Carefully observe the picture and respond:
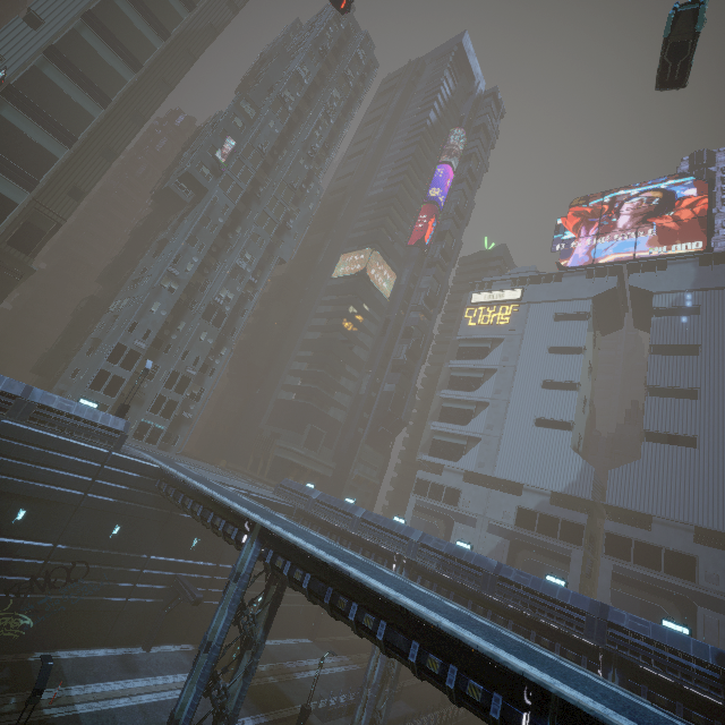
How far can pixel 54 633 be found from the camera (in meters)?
22.7

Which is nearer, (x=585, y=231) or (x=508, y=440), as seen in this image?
(x=508, y=440)

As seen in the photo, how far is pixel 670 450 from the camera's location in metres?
42.1

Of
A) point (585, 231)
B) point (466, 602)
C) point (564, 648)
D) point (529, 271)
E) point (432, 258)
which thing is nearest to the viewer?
point (564, 648)

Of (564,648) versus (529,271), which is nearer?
(564,648)

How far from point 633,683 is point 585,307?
49.8m

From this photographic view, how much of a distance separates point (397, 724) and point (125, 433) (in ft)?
101

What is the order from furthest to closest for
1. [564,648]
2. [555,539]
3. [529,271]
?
[529,271] → [555,539] → [564,648]

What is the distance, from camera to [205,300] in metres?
44.2

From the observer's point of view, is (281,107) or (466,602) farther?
(281,107)

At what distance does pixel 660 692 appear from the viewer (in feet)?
60.4

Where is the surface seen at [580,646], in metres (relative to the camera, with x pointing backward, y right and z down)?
(-20.28, 12.20, 15.88)

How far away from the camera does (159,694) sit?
22297 mm

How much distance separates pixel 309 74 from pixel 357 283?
1249 inches

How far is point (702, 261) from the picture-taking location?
50594 mm

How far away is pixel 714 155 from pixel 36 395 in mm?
121198

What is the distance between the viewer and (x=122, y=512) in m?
25.1

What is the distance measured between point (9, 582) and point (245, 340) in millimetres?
48337

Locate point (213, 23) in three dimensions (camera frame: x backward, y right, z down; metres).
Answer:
(-48.47, -19.92, -45.36)

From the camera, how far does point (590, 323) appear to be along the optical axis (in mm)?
56500

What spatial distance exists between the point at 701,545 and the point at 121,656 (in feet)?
172

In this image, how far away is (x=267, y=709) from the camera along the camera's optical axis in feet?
81.1

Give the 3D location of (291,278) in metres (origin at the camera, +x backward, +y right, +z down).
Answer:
(-68.62, -13.40, -15.98)
